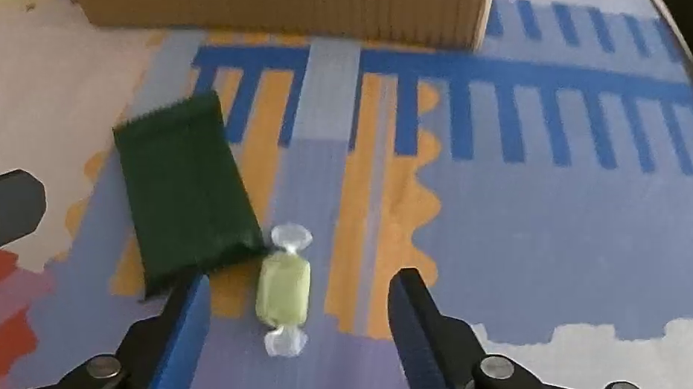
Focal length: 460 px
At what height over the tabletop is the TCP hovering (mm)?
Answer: The tips are 30 mm up.
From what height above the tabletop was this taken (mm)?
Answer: It's 156 mm up.
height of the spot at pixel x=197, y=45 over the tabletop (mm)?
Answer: Its height is 0 mm.
